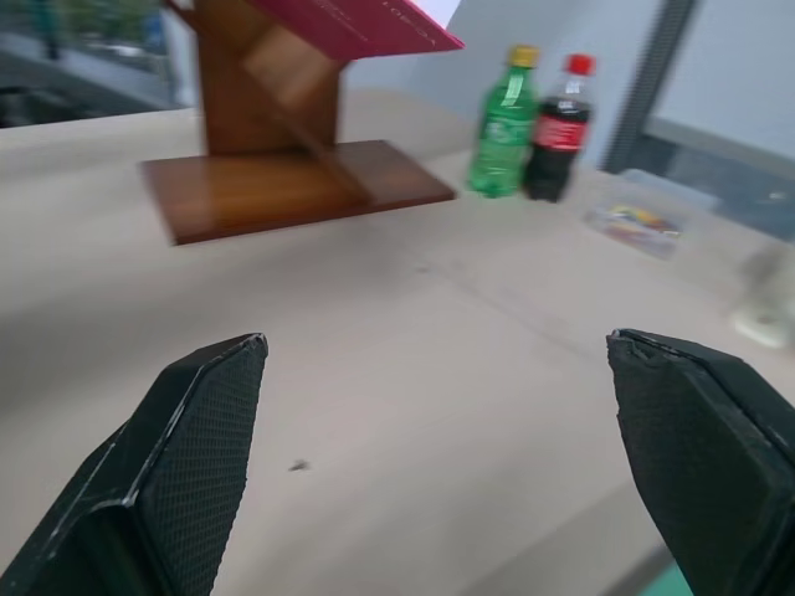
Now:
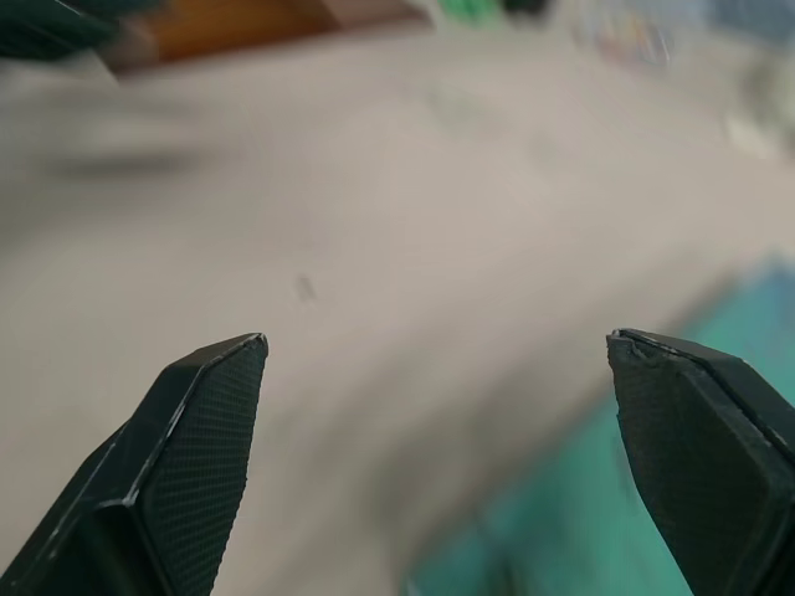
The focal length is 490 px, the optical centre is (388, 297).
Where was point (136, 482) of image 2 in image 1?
on the gripper
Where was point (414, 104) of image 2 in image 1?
[431, 285]
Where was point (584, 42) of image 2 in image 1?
[597, 229]
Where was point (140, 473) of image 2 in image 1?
on the gripper
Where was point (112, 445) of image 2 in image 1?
on the gripper
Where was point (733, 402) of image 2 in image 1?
on the gripper
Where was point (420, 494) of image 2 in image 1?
out of view
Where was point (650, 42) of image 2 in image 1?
[658, 234]
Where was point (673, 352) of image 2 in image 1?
on the gripper
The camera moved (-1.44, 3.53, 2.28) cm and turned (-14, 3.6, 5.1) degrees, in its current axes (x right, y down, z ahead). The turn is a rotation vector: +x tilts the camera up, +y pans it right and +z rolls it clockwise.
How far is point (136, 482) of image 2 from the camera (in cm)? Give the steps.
Same point in image 1: it moves with the camera, so can't triangulate
Depth by eye ≈ 5.8 cm
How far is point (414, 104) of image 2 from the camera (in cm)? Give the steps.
Same point in image 1: (431, 285)
Lens distortion: small
Without the rotation = (431, 285) rotated by (14, -3.6, -5.1) degrees = (394, 160)
Parallax in y = 160 − 104 = 56 px
Pixels from centre = 160 − 297 = -137 px
Depth = (focal length × move down − pixels from centre × move ahead) / parallax = (490 × 3.53 − (-137) × 2.28) / 56 = (1729.7 − (-312.36)) / 56 = 2042.06 / 56 = 36.5 cm
